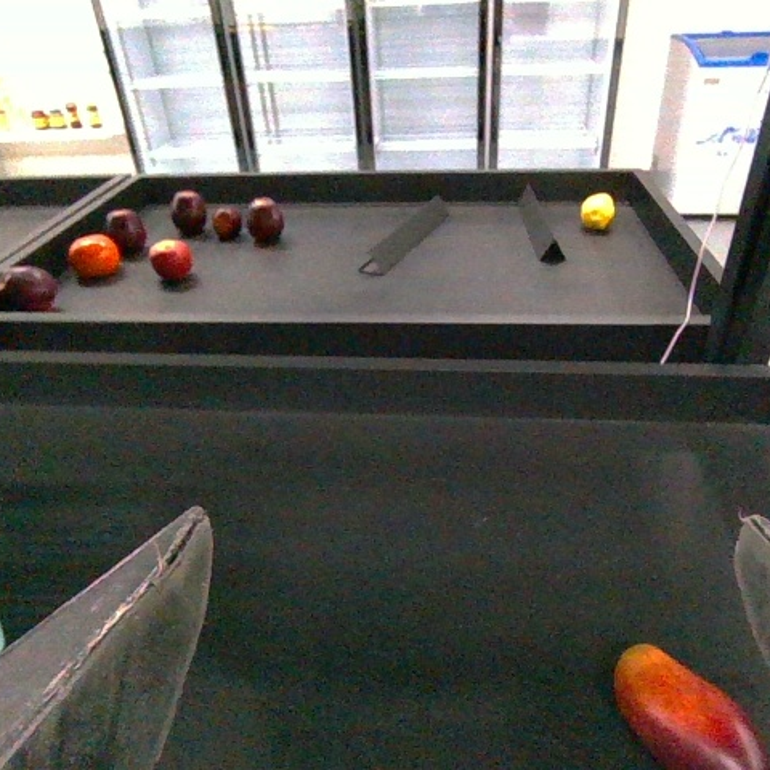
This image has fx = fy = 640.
L/R offset to the elongated orange-red fruit near (687,713):
0.18 m to the right
fingertip plane to the elongated orange-red fruit near (687,713):
0.20 m
